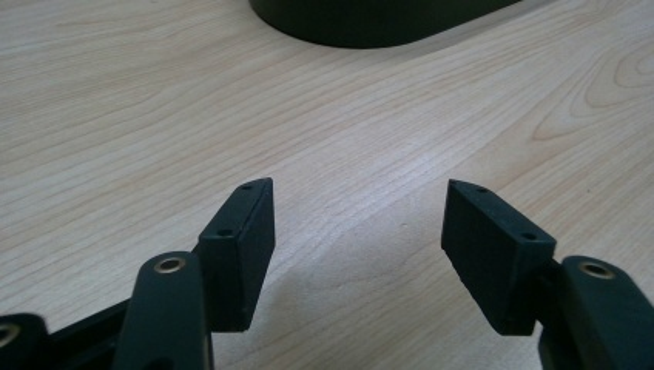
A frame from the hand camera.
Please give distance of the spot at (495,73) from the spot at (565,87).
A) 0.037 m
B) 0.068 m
A

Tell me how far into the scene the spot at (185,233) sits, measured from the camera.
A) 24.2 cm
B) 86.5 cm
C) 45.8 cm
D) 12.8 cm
D

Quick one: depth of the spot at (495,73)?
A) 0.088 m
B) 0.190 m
B

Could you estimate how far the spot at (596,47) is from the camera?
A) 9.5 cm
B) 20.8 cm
B

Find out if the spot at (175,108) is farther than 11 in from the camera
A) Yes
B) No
B

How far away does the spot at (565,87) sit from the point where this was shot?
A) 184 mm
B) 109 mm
A

